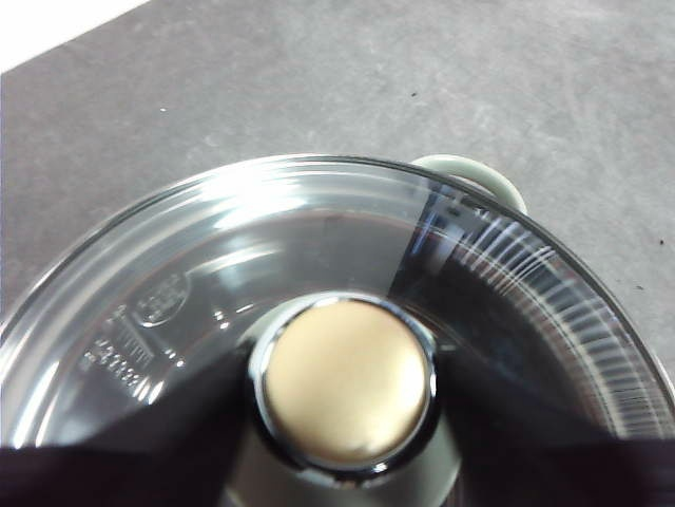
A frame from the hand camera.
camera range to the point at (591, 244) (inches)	14.7
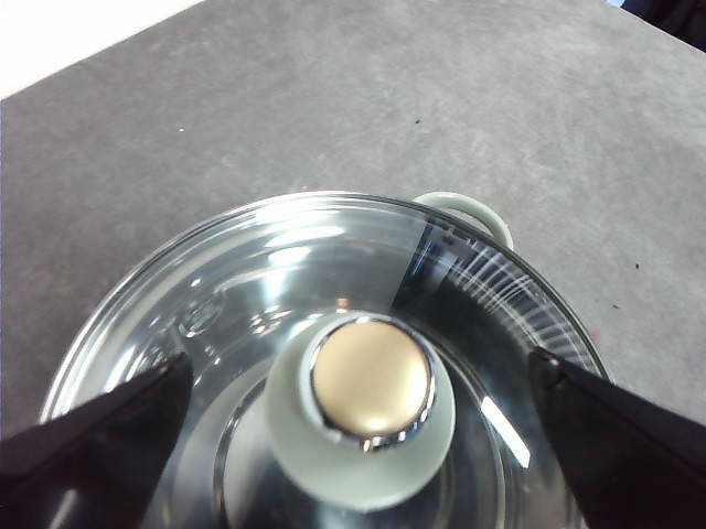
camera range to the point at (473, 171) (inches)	18.7
